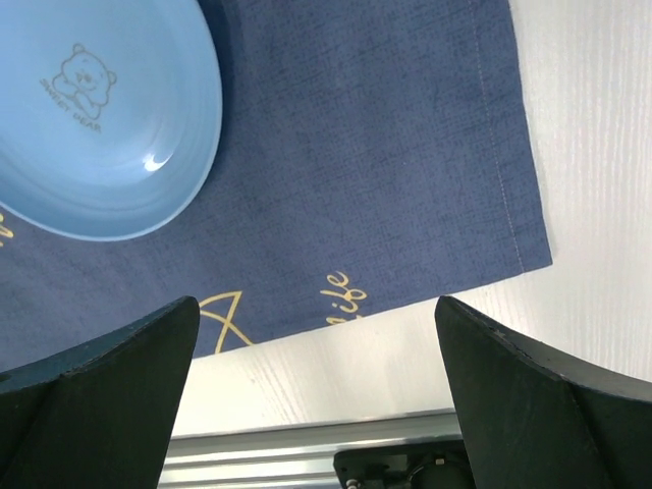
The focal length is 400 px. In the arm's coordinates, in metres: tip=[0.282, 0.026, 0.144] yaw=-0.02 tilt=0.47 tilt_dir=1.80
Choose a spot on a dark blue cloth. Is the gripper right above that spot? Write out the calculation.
Dark blue cloth: pixel (370, 188)
Going straight down, the gripper lands at: (342, 200)
Offset right in the picture ≈ 0.018 m
Offset up in the picture ≈ 0.008 m
Picture right, in the arm's axes = (cos(yaw), sin(yaw)) = (cos(-0.02), sin(-0.02)) = (1.000, -0.020)
Picture up, in the arm's axes = (-sin(yaw), cos(yaw)) = (0.020, 1.000)
Move = offset right × picture right + offset up × picture up = 0.018 × (1.000, -0.020) + 0.008 × (0.020, 1.000) = (0.018, 0.008) m
Goal = tip + move = (0.282, 0.026) + (0.018, 0.008) = (0.300, 0.034) m
Distance to move = √(0.018² + 0.008²) = 0.01970 m
Lined up (within 0.02 m)? 0.01970 < 0.02, so yes
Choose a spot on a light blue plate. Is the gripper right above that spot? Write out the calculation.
Light blue plate: pixel (112, 86)
Going straight down, the gripper lands at: (342, 200)
Offset right in the picture ≈ -0.145 m
Offset up in the picture ≈ 0.070 m
Picture right, in the arm's axes = (cos(yaw), sin(yaw)) = (cos(-0.02), sin(-0.02)) = (1.000, -0.020)
Picture up, in the arm's axes = (-sin(yaw), cos(yaw)) = (0.020, 1.000)
Move = offset right × picture right + offset up × picture up = -0.145 × (1.000, -0.020) + 0.070 × (0.020, 1.000) = (-0.144, 0.073) m
Goal = tip + move = (0.282, 0.026) + (-0.144, 0.073) = (0.138, 0.099) m
Distance to move = √((-0.144)² + 0.073²) = 0.161 m
Lined up (within 0.02 m)? 0.161 ≥ 0.02, so no
